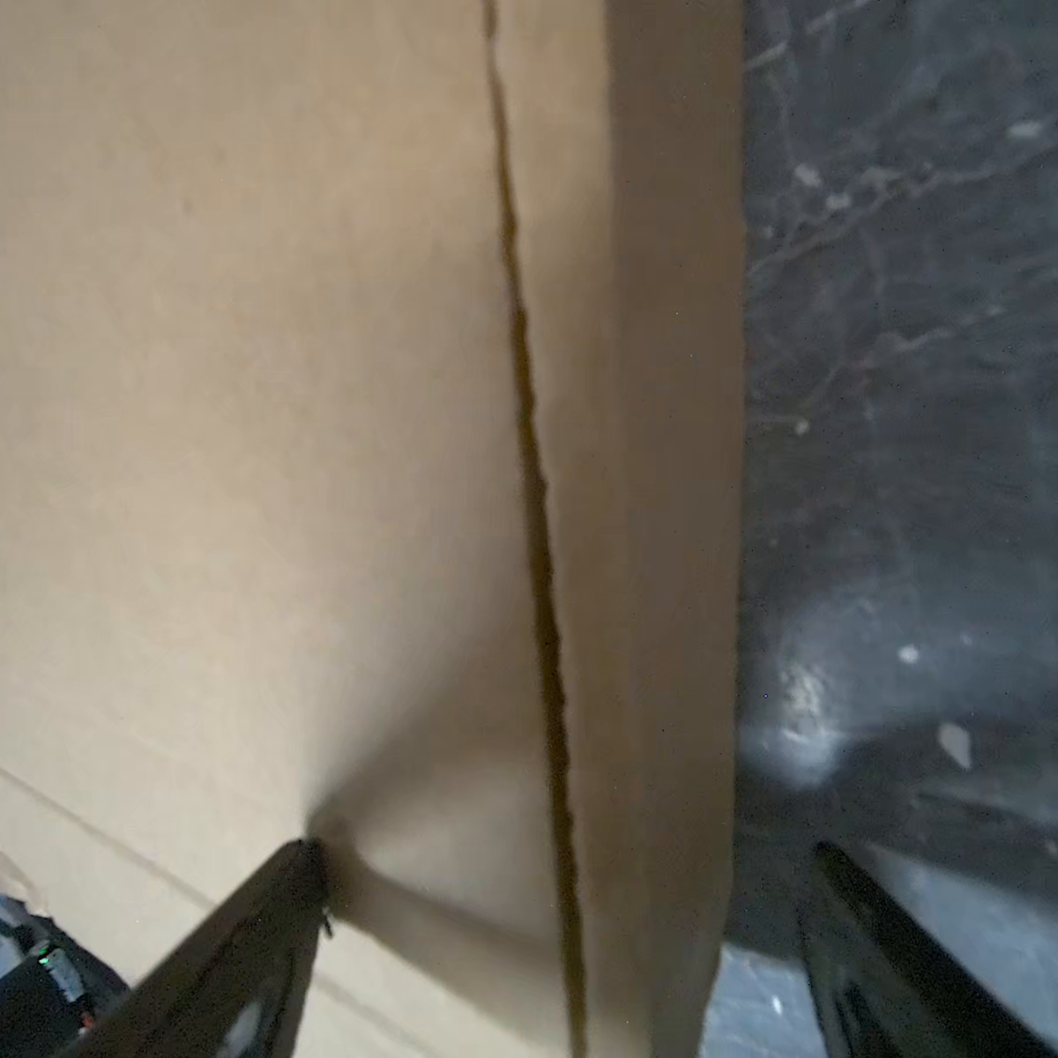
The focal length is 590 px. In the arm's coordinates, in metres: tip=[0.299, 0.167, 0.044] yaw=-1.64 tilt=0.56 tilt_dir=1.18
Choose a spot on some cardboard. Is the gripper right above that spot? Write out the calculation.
Cardboard: at (249, 310)
Going straight down, the gripper lands at: (555, 869)
Gap right in the image ≈ -0.023 m
Gap up in the image ≈ 0.079 m
Image right, in the arm's axes = (cos(yaw), sin(yaw)) = (cos(-1.64), sin(-1.64)) = (-0.069, -0.998)
Image up, in the arm's axes = (-sin(yaw), cos(yaw)) = (0.998, -0.069)
Move = gap right × image right + gap up × image up = -0.023 × (-0.069, -0.998) + 0.079 × (0.998, -0.069) = (0.080, 0.018) m
Target = tip + move = (0.299, 0.167) + (0.080, 0.018) = (0.379, 0.185) m
Distance to move = √(0.080² + 0.018²) = 0.082 m
Lined up (within 0.02 m)? 0.082 ≥ 0.02, so no
